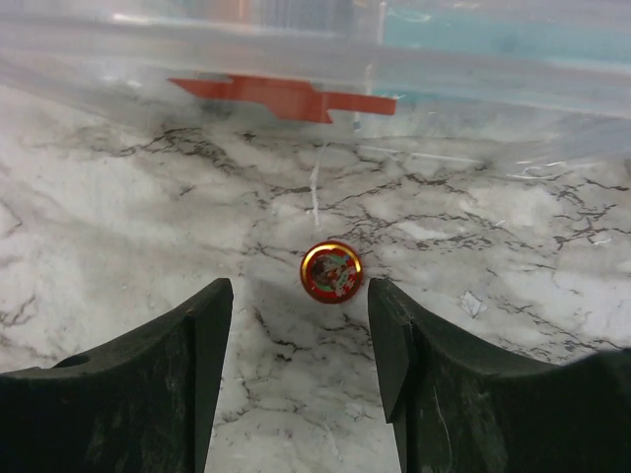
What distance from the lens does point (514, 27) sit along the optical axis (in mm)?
113

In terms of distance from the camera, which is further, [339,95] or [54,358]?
[54,358]

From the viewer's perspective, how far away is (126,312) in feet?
0.58

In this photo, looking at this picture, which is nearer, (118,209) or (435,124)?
(435,124)

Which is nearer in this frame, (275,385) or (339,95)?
(339,95)

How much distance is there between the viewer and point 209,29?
0.392 feet

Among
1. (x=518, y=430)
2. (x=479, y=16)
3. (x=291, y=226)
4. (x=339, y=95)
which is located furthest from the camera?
(x=291, y=226)

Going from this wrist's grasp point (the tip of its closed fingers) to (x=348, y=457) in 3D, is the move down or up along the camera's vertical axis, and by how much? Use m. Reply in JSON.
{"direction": "down", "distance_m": 0.079}

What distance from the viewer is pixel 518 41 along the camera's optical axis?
0.11 meters

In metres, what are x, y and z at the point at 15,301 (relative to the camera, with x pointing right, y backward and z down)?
(-0.145, -0.184, 0.030)

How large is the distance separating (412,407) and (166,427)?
0.05m

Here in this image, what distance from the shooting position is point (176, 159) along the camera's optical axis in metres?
0.17

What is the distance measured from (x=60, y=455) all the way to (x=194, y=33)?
4.61 inches

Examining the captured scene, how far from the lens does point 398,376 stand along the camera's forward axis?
0.326ft

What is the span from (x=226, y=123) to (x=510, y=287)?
137 millimetres

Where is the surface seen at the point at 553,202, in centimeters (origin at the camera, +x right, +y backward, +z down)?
(9.4, -15.3, -1.4)

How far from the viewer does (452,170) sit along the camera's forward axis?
15.7cm

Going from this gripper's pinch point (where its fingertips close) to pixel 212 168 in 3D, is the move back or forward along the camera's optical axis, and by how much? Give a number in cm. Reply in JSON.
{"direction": "forward", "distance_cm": 1.9}

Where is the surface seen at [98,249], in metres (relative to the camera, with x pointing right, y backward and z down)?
(-0.101, -0.177, 0.005)

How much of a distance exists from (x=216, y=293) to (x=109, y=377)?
64mm

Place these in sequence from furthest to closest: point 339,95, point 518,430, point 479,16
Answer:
point 339,95 → point 479,16 → point 518,430

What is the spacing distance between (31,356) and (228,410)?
10.1 cm

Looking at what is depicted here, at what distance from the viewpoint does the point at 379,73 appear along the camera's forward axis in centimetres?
12.6

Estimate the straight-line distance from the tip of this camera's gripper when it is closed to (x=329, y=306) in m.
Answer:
0.02

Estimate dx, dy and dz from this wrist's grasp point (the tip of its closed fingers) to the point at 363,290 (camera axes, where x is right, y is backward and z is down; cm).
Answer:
(2.6, -1.5, 0.4)

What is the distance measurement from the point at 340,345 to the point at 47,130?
164 mm

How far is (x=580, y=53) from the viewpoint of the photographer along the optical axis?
0.377ft
